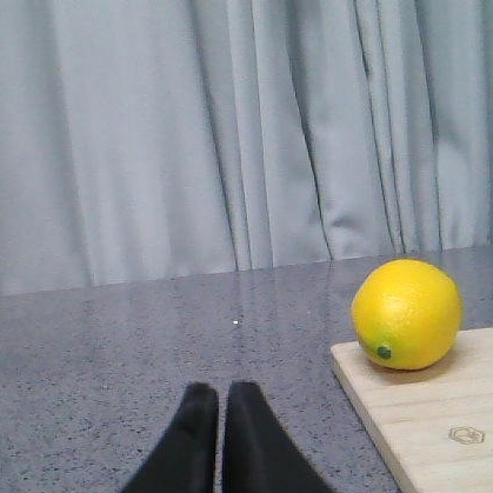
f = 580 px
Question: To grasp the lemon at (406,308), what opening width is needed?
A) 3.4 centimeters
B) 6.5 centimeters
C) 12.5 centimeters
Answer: B)

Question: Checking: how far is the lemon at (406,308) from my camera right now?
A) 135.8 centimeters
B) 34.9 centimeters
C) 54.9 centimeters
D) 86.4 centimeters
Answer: B)

